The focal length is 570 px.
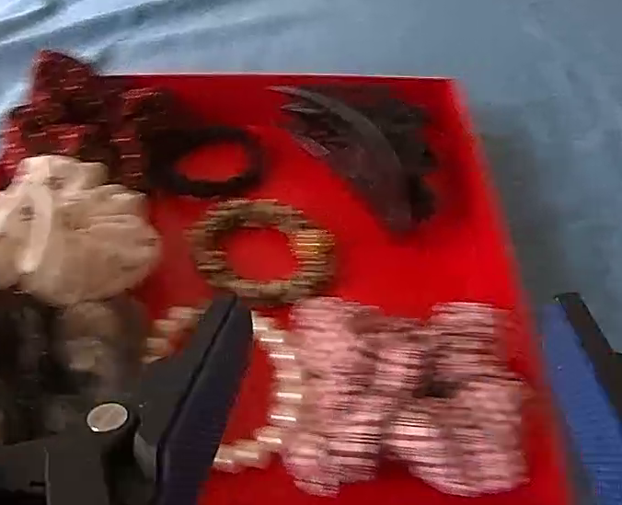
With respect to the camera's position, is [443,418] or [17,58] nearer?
[443,418]

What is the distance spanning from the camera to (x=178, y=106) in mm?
302

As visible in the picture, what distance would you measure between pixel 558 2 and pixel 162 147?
14.20 inches

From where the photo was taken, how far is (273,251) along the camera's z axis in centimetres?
25.2

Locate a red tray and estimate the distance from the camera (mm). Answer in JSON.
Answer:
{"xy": [478, 165], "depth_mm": 242}

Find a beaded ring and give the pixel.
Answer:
(267, 251)

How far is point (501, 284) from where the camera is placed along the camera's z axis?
0.205 m

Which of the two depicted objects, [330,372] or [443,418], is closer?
[443,418]

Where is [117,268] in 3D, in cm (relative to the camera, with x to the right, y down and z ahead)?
(-7.8, 0.8, 21.9)

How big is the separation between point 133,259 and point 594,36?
1.238ft

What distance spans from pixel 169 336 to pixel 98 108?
5.29 inches

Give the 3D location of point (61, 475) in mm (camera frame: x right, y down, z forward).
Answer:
(-35, 32, 70)

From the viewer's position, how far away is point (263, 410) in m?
0.201

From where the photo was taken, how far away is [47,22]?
418 millimetres

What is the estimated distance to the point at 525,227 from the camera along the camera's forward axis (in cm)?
26.5

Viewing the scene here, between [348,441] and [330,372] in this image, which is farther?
[330,372]

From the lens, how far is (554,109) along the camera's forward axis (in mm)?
327

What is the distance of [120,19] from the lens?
395 millimetres

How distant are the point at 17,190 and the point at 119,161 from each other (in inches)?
2.19
